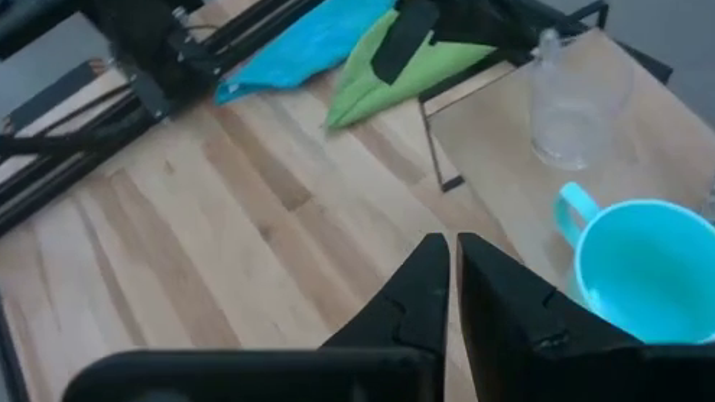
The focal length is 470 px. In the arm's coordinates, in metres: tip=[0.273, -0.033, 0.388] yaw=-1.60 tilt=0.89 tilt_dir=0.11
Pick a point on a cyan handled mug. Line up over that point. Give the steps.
Cyan handled mug: pixel (655, 276)
Going straight down, the gripper lands at: (488, 391)
Error right in the image ~ 0.117 m
Error up in the image ~ 0.053 m
Image right, in the arm's axes = (cos(yaw), sin(yaw)) = (cos(-1.60), sin(-1.60)) = (-0.029, -1.000)
Image up, in the arm's axes = (-sin(yaw), cos(yaw)) = (1.000, -0.029)
Move = error right * image right + error up * image up = 0.117 * (-0.029, -1.000) + 0.053 * (1.000, -0.029) = (0.050, -0.119) m
Goal = tip + move = (0.273, -0.033) + (0.050, -0.119) = (0.323, -0.152) m
Length of the move = sqrt(0.050**2 + (-0.119)**2) = 0.129 m
Lined up before the move (within 0.02 m)? 0.129 >= 0.02, so no
